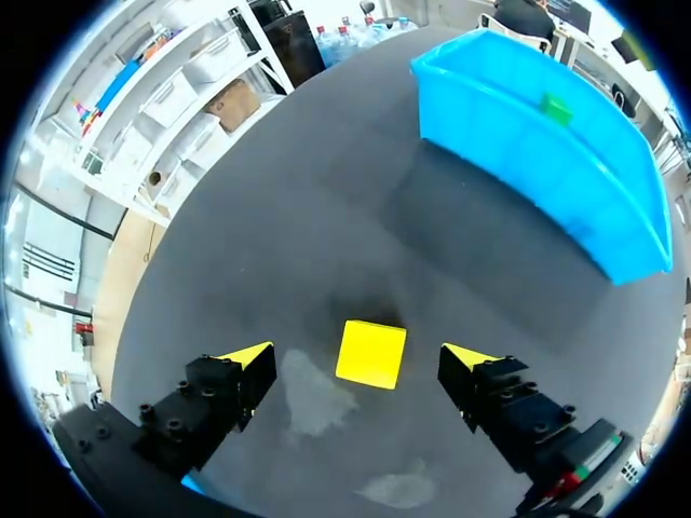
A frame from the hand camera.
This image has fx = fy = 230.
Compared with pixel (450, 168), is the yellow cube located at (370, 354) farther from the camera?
No
